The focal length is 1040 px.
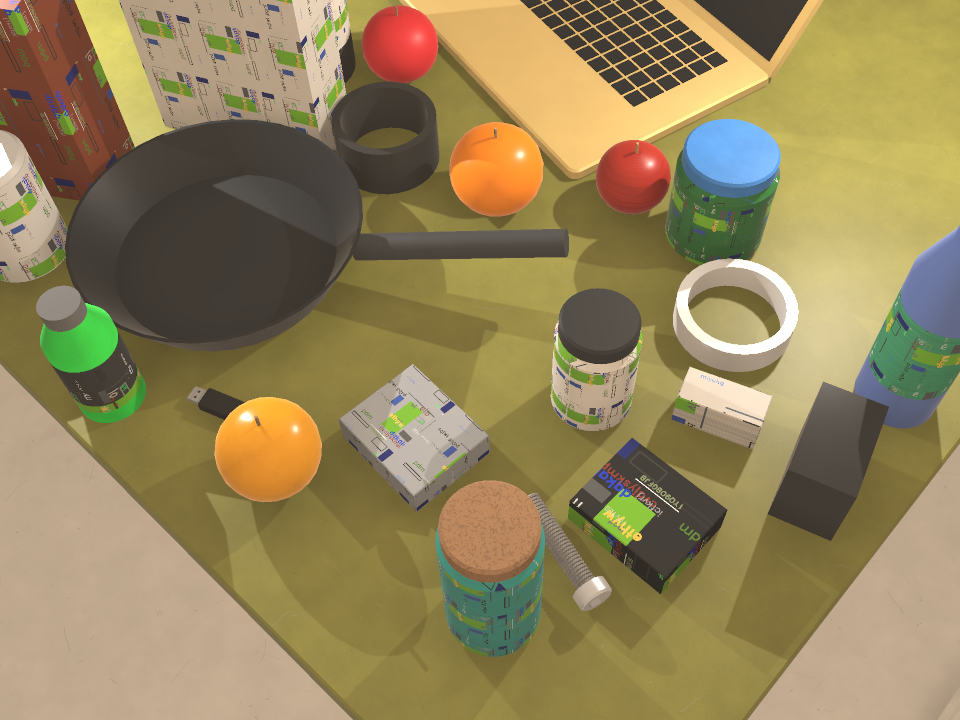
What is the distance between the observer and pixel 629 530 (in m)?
0.70

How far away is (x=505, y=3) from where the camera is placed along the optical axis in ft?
3.43

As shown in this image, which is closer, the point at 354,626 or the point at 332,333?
the point at 354,626

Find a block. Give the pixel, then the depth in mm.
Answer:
(829, 461), 686 mm

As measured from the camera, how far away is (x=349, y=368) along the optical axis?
817 mm

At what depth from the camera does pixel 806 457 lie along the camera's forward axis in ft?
2.26

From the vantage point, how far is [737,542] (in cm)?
72.7

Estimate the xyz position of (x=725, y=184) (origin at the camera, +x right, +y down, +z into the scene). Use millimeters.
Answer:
(184, -132, 784)

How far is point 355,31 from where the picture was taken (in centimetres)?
104.6

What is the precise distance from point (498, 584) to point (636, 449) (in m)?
0.19

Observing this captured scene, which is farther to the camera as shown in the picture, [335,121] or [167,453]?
[335,121]

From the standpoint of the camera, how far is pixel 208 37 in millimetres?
860

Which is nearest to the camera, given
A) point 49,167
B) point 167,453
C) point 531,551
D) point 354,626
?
point 531,551

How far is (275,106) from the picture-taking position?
900mm

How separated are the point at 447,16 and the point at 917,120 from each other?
456 mm

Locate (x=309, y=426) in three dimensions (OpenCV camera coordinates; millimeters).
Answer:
(-119, 46, 728)

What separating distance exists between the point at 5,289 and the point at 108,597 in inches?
27.38

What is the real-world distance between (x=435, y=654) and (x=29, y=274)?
46.8 cm
